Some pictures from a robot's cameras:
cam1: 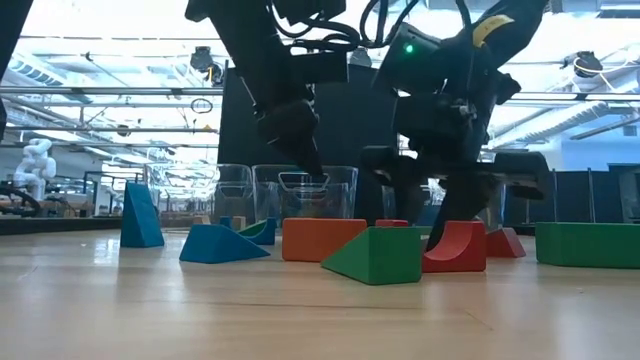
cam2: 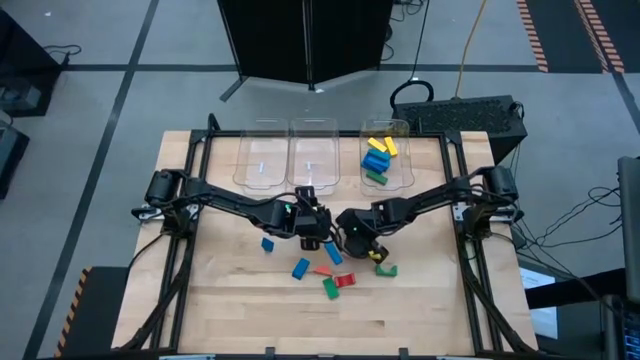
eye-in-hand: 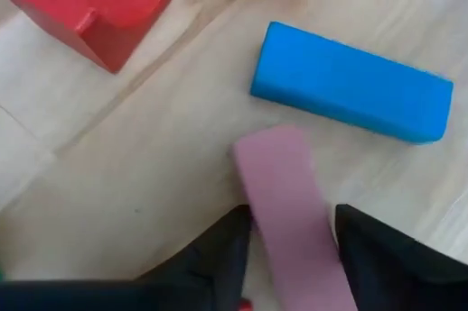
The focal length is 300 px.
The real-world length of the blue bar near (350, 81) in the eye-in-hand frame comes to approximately 7.1cm.
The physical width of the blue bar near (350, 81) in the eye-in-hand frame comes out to 2.5cm.
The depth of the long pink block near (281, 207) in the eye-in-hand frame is 9.8cm.
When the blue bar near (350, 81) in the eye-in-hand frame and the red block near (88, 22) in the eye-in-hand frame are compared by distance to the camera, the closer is the red block.
